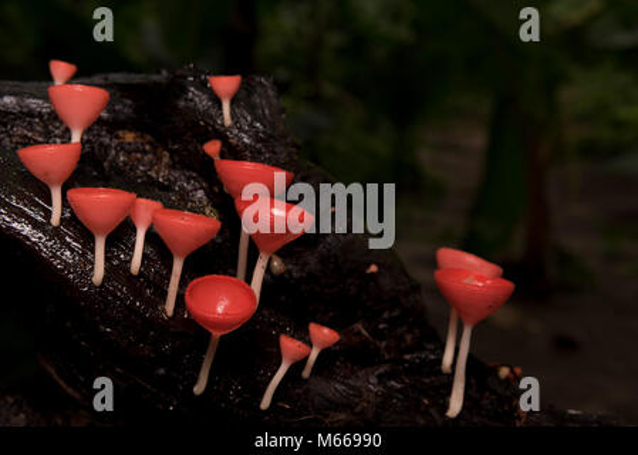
**Estimate the actual length of the white mushroom stem @ [459, 374].**
27 millimetres

**Report the depth value at the cup-shaped mushroom @ [471, 312].**
205 millimetres

**What is the Euclidean distance between the white mushroom stem @ [459, 374] and the cup-shaped mushroom @ [471, 312]?**
22 millimetres

**How long is the cup-shaped mushroom @ [471, 312], as best you can tell?**
39 millimetres

